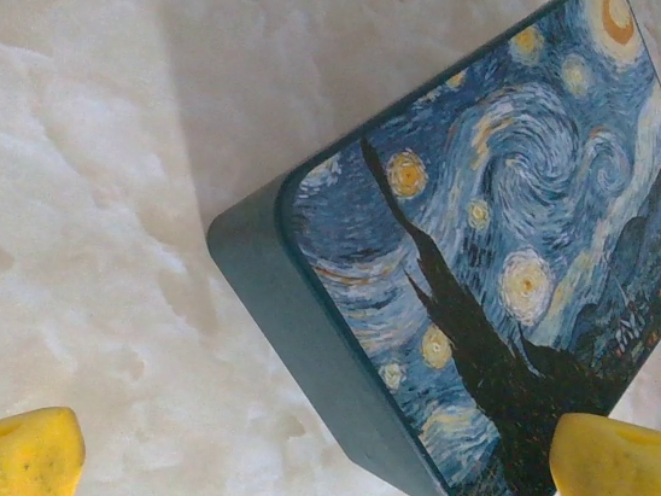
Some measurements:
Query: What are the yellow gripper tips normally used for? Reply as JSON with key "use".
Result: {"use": "gripping and holding objects"}
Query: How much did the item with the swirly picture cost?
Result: I can't tell its price from the photo.
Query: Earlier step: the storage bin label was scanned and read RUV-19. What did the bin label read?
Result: RUV-19
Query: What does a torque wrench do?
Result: It tightens a bolt or nut to a chosen torque.
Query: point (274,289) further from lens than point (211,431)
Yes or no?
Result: No
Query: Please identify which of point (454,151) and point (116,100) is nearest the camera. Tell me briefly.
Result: Closer: point (454,151)
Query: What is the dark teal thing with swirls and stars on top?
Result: It looks like a box or tin decorated with Van Gogh's The Starry Night.
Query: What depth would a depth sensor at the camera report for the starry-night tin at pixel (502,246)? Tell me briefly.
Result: Roughly 145 mm from the viewpoint.
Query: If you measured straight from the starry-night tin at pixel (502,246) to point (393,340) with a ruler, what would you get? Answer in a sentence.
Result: They're about 48 mm apart.
